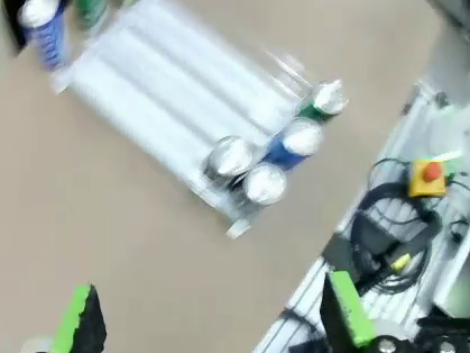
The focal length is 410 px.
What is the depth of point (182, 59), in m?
0.653
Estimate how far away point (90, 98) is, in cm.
62.4
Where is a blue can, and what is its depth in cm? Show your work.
Location: (298, 142)
Opposite edges: (281, 132), (304, 158)
Apparent size = √((304 - 281)² + (158 - 132)²) = 35 px
Physical size ≈ 4.4 cm
Depth = focal length × physical size / apparent size = 410 × 4.4 / 35 = 51.5 cm
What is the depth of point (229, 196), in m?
0.612
